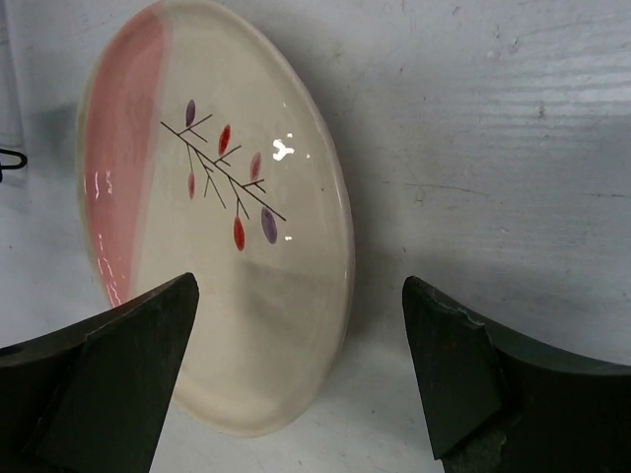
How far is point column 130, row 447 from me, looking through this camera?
approximately 0.097 metres

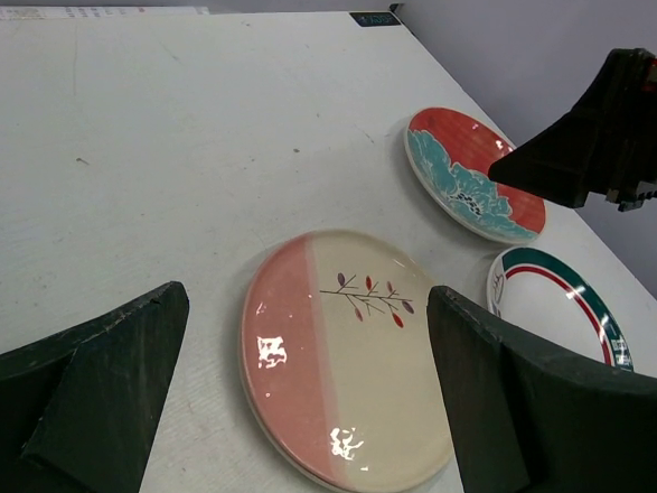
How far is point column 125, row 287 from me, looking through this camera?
approximately 0.316 metres

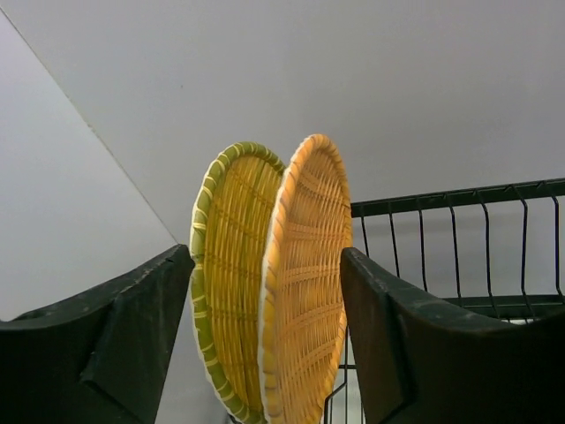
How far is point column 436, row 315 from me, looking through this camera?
approximately 0.075 metres

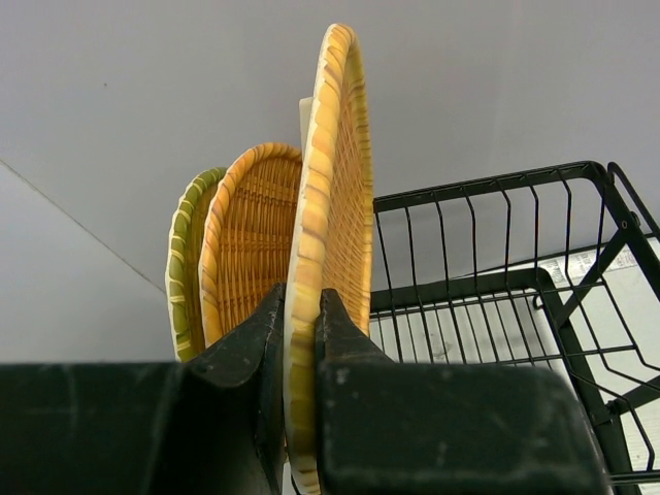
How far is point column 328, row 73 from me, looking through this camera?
approximately 0.142 metres

